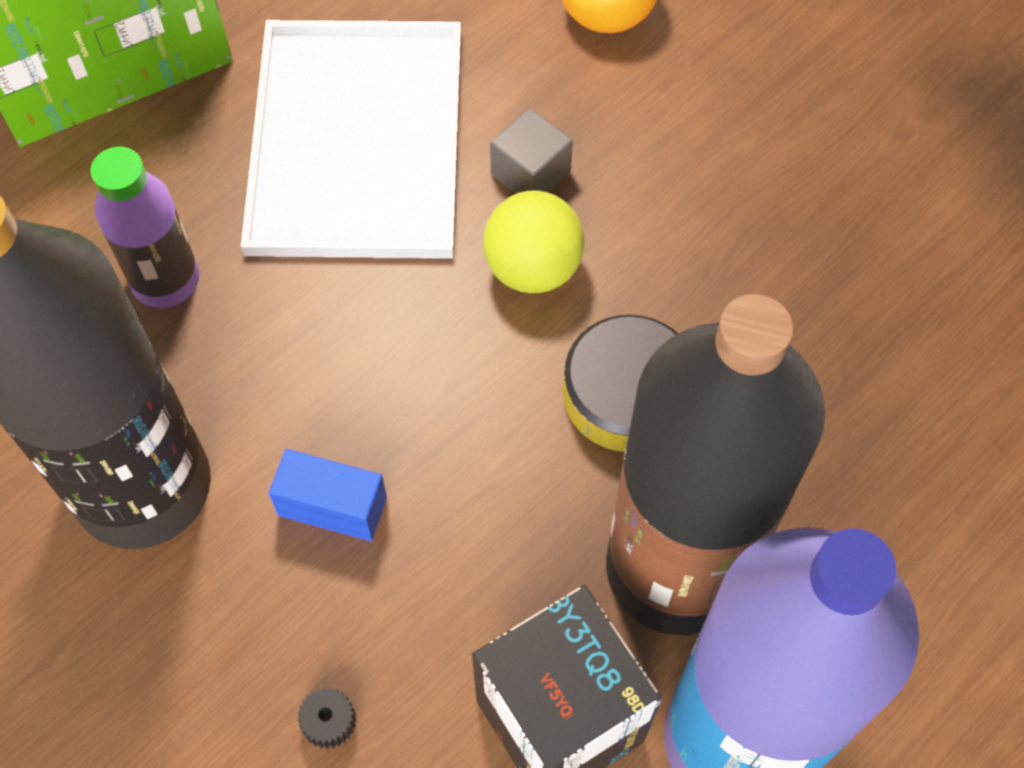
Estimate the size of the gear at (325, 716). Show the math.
True size ≈ 3.4 cm
Opposite edges: (313, 691), (340, 745)
Size in pixels = √((340 - 313)² + (745 - 691)²) = 60 px
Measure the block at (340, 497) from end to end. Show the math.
True size ≈ 6.8 cm
Opposite edges: (273, 479), (382, 509)
Size in pixels = √((382 - 273)² + (509 - 479)²) = 113 px
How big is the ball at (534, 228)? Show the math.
True size ≈ 6.5 cm
Opposite edges: (534, 191), (534, 292)
Size in pixels = 292 - 191 = 101 px
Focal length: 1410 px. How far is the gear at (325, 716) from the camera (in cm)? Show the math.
Distance from the camera = focal length × true size / size in pixels = 1410 × 3.4 / 60 = 79.9 cm
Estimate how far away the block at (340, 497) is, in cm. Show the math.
Distance from the camera = focal length × true size / size in pixels = 1410 × 6.8 / 113 = 84.8 cm
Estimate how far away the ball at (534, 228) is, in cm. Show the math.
Distance from the camera = focal length × true size / size in pixels = 1410 × 6.5 / 101 = 90.7 cm
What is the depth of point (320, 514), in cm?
85.2
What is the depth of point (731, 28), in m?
1.047
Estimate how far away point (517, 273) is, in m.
0.905
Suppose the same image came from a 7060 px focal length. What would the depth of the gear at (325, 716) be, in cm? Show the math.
Distance from the camera = focal length × true size / size in pixels = 7060 × 3.4 / 60 = 400.1 cm
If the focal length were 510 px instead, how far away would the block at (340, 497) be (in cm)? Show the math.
Distance from the camera = focal length × true size / size in pixels = 510 × 6.8 / 113 = 30.7 cm
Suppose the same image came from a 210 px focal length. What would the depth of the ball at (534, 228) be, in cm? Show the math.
Distance from the camera = focal length × true size / size in pixels = 210 × 6.5 / 101 = 13.5 cm
